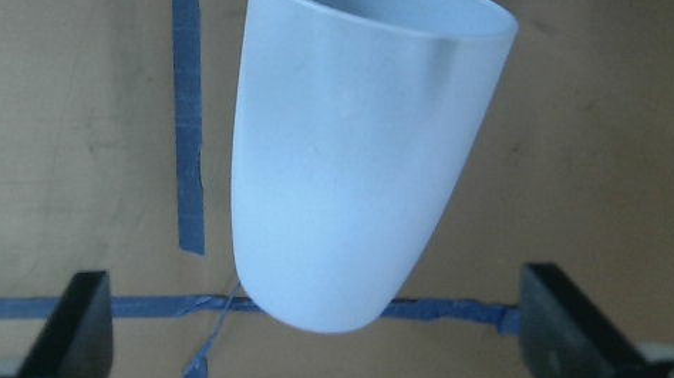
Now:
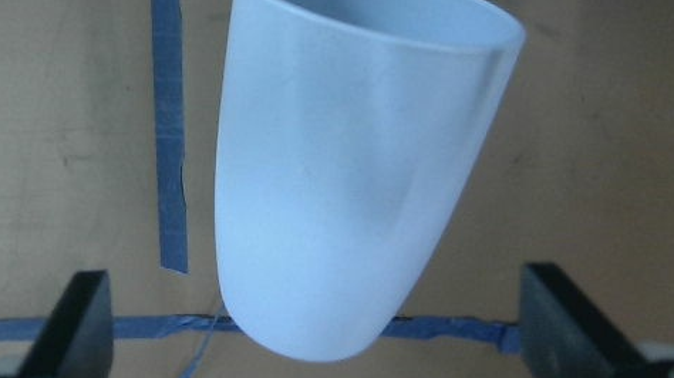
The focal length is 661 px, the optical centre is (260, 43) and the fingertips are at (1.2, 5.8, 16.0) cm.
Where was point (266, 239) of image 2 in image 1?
[279, 215]
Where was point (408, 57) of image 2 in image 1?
[410, 46]
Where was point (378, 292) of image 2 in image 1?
[383, 266]
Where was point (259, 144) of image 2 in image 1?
[274, 126]
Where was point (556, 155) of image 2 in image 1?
[552, 145]
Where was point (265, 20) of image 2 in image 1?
[278, 12]
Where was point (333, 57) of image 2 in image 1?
[341, 46]
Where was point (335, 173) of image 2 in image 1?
[343, 153]
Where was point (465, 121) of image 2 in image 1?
[462, 105]
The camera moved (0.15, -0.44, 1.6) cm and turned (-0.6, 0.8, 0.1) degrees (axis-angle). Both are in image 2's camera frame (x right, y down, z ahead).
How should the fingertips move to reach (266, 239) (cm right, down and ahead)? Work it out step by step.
Match in image 1: (279, 215)
Lens distortion: small
With the camera's turn undone = (279, 215) rotated by (0.6, -0.8, -0.1) degrees = (270, 208)
Disparity in y = 208 − 239 = -31 px
Pixels from centre = 208 − 43 = 165 px
Depth = (focal length × move down − pixels from centre × move ahead) ÷ disparity = (661 × (-0.44) − 165 × 1.6) ÷ (-31) = (-290.84 − 264) ÷ (-31) = -554.84 ÷ (-31) = 17.9 cm
Right of the camera = (x − centre x) × depth ÷ focal length = (266 − 260) × 17.9 ÷ 661 = 0.2 cm
Down from the camera = (y − centre y) × depth ÷ focal length = (239 − 43) × 17.9 ÷ 661 = 5.3 cm
From the fingertips = (right, down, depth) − fingertips = (0.2, 5.3, 17.9) − (1.2, 5.8, 16.0) = (-1.0, -0.5, 1.9) cm
If I closed now, would that point be between the fingertips? no
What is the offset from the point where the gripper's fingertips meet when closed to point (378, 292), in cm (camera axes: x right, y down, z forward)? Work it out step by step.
Match in image 1: (383, 266)
Lens distortion: small
With the camera's turn undone = (383, 266) rotated by (0.6, -0.8, -0.1) degrees = (373, 258)
Disparity in y = 258 − 292 = -34 px
Pixels from centre = 258 − 43 = 215 px
Depth = (focal length × move down − pixels from centre × move ahead) ÷ disparity = (661 × (-0.44) − 215 × 1.6) ÷ (-34) = (-290.84 − 344) ÷ (-34) = -634.84 ÷ (-34) = 18.7 cm
Right of the camera = (x − centre x) × depth ÷ focal length = (378 − 260) × 18.7 ÷ 661 = 3.3 cm
Down from the camera = (y − centre y) × depth ÷ focal length = (292 − 43) × 18.7 ÷ 661 = 7.0 cm
From the fingertips = (right, down, depth) − fingertips = (3.3, 7.0, 18.7) − (1.2, 5.8, 16.0) = (2.1, 1.2, 2.7) cm
If I closed now, would that point be between the fingertips? no
